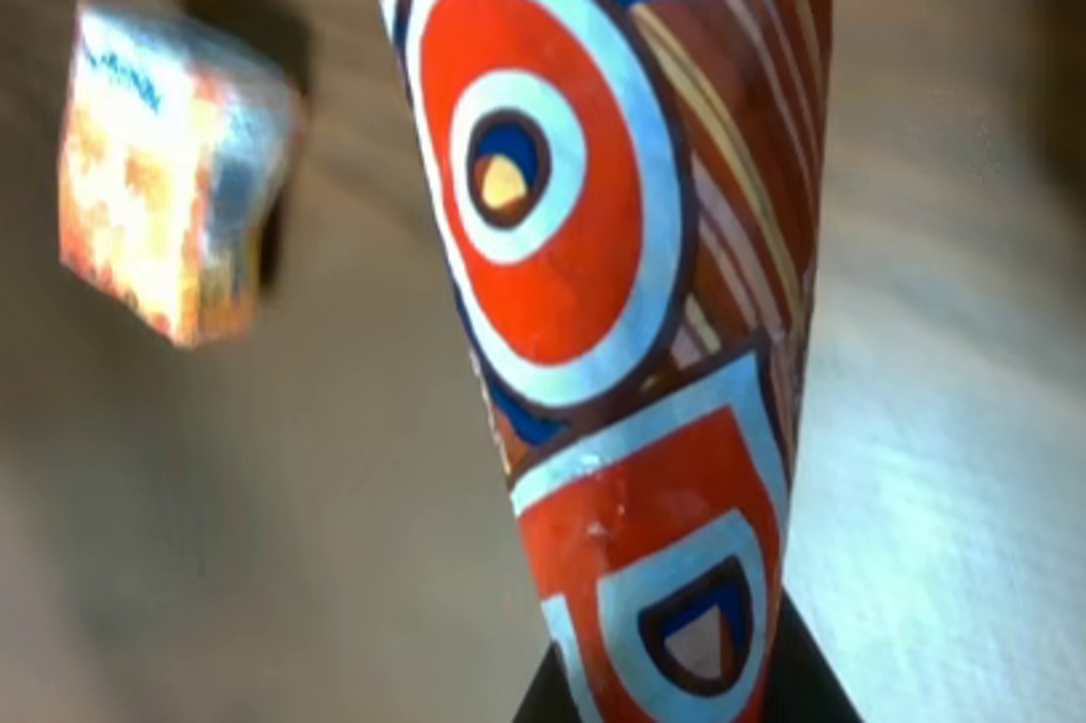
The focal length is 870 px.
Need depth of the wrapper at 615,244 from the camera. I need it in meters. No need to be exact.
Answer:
It's 0.06 m away.
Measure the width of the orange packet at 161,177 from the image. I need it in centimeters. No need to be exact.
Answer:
My estimate is 6 cm.
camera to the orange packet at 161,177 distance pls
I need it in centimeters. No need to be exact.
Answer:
Close to 22 cm.
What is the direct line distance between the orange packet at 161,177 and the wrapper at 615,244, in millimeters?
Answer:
The distance is about 203 mm.
